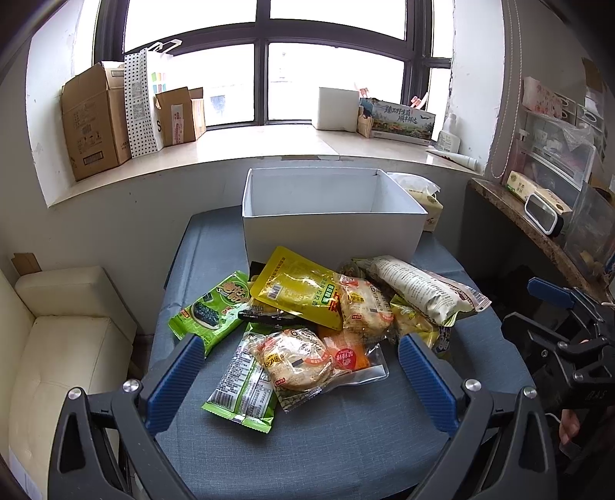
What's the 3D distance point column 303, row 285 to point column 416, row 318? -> 15.0 cm
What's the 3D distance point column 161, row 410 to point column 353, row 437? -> 22.3 cm
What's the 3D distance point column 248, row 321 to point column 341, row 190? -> 35.7 cm
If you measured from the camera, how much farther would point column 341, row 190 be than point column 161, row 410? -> 44.3 cm
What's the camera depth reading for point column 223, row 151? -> 54.3 cm
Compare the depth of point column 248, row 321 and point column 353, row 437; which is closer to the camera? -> point column 353, row 437
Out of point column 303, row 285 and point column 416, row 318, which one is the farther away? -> point column 303, row 285
